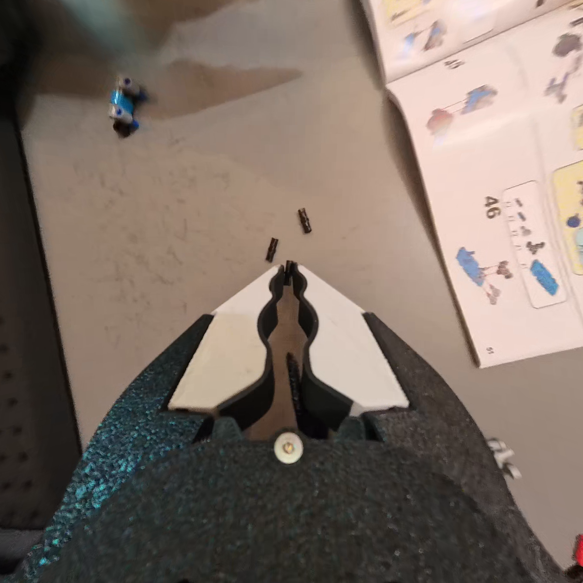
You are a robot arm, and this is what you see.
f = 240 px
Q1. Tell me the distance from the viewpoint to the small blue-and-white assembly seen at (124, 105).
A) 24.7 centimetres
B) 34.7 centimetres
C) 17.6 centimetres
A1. C

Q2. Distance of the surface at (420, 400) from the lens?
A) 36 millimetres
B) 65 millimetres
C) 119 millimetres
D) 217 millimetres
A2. B

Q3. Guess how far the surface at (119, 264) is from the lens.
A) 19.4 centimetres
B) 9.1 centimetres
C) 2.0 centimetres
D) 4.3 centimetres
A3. A

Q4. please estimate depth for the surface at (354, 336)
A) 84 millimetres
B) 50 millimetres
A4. A

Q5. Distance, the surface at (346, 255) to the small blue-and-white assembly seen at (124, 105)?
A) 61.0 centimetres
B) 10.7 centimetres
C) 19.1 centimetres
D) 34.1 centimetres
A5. C

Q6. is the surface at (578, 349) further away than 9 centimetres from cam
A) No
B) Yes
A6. B

